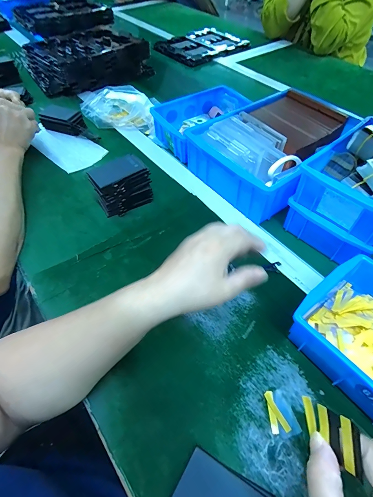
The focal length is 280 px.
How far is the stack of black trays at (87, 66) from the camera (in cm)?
78.9
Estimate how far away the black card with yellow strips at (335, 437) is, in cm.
19.9
